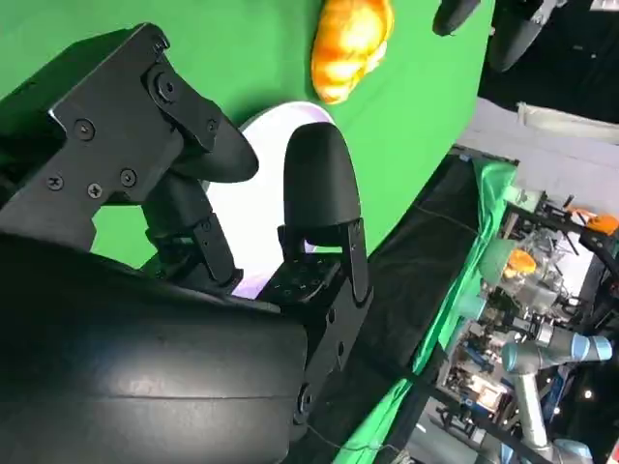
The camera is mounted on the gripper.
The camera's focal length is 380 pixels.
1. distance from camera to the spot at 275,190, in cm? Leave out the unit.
38.9
